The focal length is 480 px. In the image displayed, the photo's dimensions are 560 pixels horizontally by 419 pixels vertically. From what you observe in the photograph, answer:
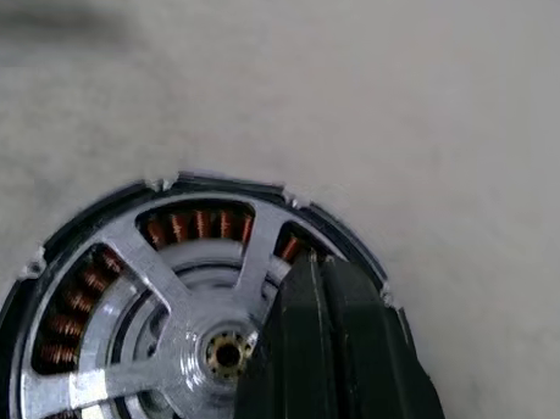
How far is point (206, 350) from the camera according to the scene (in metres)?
0.09

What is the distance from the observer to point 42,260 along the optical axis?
3.76 inches

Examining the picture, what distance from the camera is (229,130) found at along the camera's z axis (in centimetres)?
15.9

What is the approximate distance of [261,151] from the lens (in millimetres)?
158

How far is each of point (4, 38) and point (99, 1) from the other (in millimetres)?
38

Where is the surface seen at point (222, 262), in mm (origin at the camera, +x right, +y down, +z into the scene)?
(-13, 12, 106)

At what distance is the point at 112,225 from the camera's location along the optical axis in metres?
0.10

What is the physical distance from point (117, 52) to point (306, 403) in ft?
0.47

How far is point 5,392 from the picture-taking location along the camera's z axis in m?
0.09

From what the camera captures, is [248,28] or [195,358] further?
[248,28]

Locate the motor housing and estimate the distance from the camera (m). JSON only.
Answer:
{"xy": [3, 313], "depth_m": 0.090}

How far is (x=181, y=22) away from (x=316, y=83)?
0.186 feet

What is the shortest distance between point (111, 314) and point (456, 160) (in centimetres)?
13.7

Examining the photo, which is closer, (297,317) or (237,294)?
(297,317)

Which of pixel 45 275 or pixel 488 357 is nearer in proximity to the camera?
pixel 45 275

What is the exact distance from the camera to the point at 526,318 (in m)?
0.15

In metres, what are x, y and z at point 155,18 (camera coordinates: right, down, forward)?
(-0.047, -0.072, 0.179)

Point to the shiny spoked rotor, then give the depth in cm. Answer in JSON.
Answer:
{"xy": [156, 277], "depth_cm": 9.8}

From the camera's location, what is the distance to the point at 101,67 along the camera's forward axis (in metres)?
0.16
